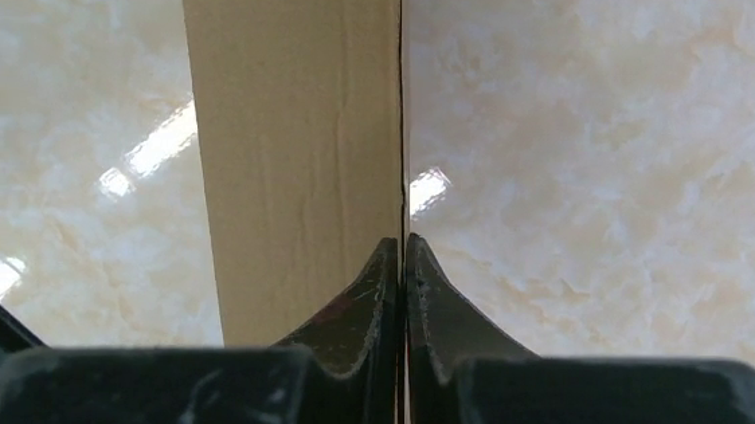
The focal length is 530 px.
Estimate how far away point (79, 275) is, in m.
0.341
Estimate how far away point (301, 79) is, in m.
0.150
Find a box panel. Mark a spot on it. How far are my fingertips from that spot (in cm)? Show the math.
Where the fingertips would meet: at (404, 249), depth ≈ 14.9 cm
Box panel: at (290, 93), depth ≈ 15.1 cm
Forward = object depth − fingertip depth = 15.1 − 14.9 = 0.2 cm
Right of the fingertips ≈ -3.3 cm
Down from the fingertips ≈ -4.4 cm
Total distance = √(forward² + right² + down²) = √(0.2² + (-3.3)² + (-4.4)²) = 5.5 cm
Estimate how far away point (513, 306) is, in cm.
38.2
